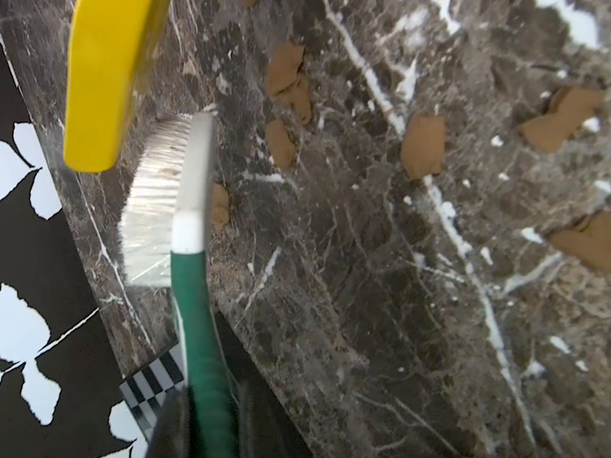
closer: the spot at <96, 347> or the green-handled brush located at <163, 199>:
The green-handled brush located at <163, 199>.
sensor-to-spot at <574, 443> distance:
0.265 m.
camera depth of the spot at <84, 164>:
0.119 m.
